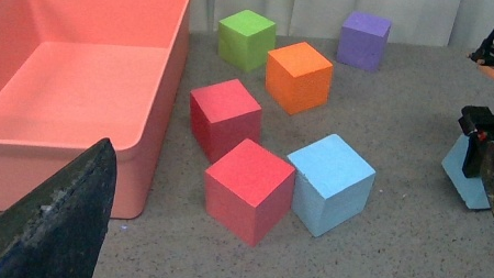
What's the hand-relative offset to the held block at pixel x=464, y=177? Right 19.9 cm / down 23.7 cm / forward 24.5 cm
